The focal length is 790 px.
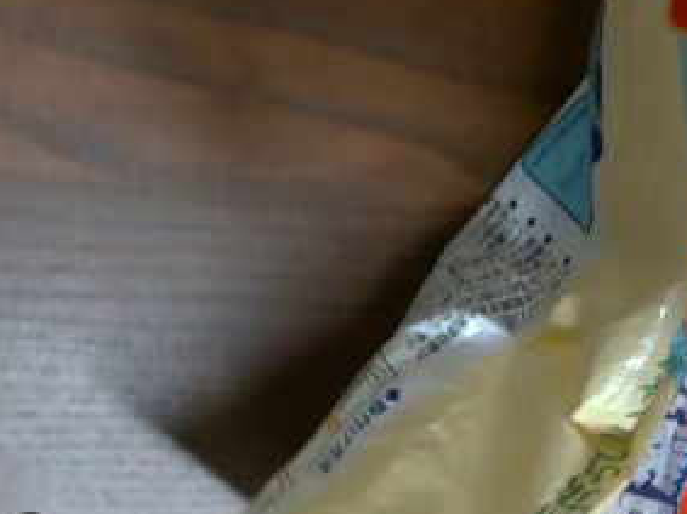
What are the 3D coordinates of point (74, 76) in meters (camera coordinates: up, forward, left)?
(0.036, 0.163, 0.053)

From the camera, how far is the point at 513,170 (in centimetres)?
17.2

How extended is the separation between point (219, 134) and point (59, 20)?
37 millimetres

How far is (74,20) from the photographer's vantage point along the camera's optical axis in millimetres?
160

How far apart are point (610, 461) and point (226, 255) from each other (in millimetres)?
93

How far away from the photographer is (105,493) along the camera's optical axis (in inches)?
7.39

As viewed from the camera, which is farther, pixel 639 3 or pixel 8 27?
pixel 8 27

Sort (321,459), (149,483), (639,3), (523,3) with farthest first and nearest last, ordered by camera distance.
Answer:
1. (149,483)
2. (523,3)
3. (321,459)
4. (639,3)

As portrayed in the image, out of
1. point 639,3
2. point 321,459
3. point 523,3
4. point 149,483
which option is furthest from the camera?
point 149,483

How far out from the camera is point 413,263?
0.593 ft

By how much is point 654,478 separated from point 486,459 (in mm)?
32

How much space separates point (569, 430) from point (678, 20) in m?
0.066

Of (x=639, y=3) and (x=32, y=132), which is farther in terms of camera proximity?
(x=32, y=132)

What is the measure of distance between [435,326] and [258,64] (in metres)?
0.065

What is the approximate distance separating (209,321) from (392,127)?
5.9 centimetres

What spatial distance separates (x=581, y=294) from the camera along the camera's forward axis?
0.128 metres

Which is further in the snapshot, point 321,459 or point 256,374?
point 256,374

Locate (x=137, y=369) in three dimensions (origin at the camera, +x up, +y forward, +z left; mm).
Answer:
(-26, 181, 46)

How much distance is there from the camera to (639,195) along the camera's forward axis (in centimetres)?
12.4

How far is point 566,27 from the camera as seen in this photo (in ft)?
0.559

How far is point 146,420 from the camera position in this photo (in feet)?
0.604

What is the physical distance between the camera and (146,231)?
0.565 feet

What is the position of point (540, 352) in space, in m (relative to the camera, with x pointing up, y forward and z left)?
(-0.016, 0.130, -0.033)
